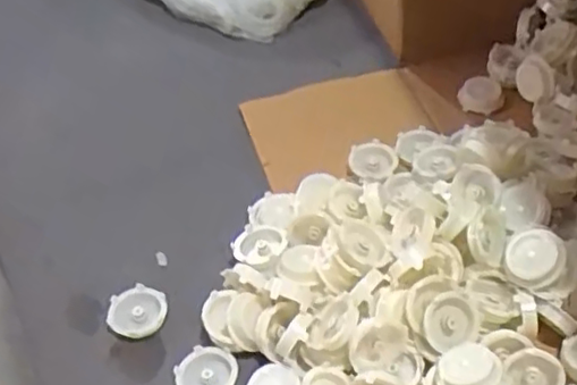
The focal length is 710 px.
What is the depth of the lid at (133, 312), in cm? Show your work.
Opposite edges: (107, 312), (167, 312)
Physical size ≈ 6.2 cm
Size in the image = 167 - 107 = 60 px
Distance from the camera = focal length × physical size / size in the image = 710 × 6.2 / 60 = 73.4 cm
